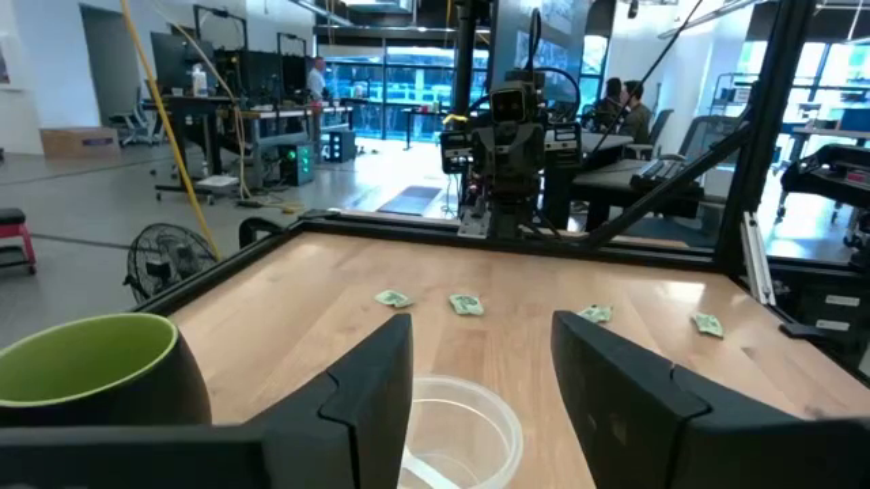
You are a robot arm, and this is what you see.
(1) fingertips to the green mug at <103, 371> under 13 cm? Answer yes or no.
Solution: no
